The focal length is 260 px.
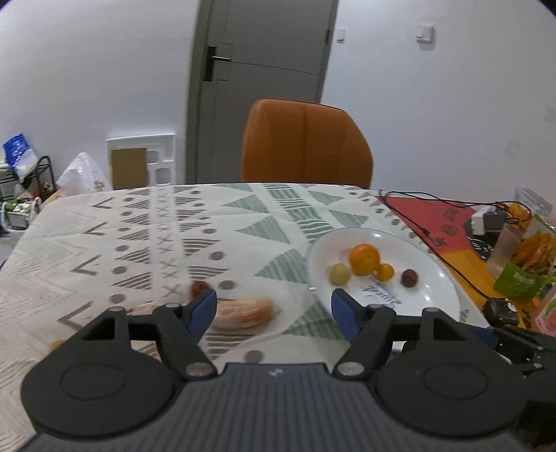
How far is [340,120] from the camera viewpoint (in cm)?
80.4

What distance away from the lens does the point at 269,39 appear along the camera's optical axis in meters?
1.283

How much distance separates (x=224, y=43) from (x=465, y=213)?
4.948 ft

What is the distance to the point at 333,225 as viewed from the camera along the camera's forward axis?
1.395 feet

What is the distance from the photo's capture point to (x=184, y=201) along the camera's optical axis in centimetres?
42.5

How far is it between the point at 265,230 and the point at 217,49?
1.421 m

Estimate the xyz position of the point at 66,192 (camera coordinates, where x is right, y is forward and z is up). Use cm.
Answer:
(-126.3, 117.4, 23.7)

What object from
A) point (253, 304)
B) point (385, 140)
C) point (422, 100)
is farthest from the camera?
point (385, 140)

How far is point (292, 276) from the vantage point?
0.310 m

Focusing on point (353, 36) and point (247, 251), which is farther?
point (353, 36)

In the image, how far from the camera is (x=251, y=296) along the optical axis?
27.6cm

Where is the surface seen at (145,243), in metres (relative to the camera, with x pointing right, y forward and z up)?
(-0.174, 0.314, -0.016)

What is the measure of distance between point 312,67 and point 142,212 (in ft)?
5.229

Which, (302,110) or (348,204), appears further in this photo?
(302,110)

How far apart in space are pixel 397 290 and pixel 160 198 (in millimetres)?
401

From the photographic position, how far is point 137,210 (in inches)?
15.03

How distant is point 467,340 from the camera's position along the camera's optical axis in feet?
0.209

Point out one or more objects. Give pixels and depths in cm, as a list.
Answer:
- dark red fruit (409,277): 31.1 cm
- small orange fruit (385,272): 31.0 cm
- white plate (431,299): 28.9 cm
- yellow-green fruit (339,274): 29.5 cm
- peeled pink-orange segment (244,312): 23.5 cm
- orange chair (305,143): 79.7 cm
